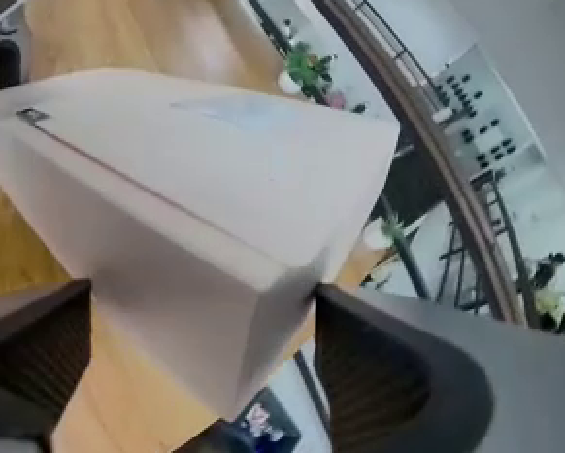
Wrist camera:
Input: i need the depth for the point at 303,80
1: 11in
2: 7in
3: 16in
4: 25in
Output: 4
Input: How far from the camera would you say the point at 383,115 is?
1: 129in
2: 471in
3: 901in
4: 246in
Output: 4
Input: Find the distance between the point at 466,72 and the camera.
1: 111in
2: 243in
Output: 2
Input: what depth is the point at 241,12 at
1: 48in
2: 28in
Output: 2
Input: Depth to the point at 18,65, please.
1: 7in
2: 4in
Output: 1
